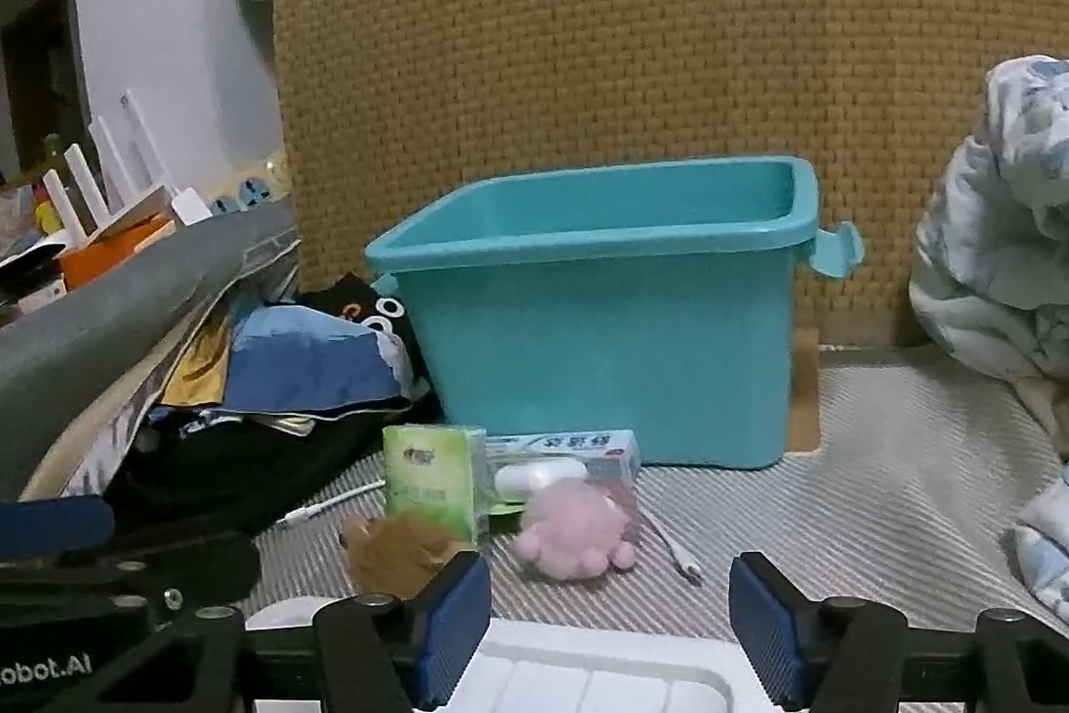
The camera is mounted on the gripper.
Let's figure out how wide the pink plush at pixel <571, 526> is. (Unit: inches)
2.2 inches

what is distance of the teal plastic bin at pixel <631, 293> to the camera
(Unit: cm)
38.1 centimetres

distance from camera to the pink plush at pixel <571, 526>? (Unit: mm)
342 millimetres

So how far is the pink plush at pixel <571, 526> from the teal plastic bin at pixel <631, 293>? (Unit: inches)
5.0 inches

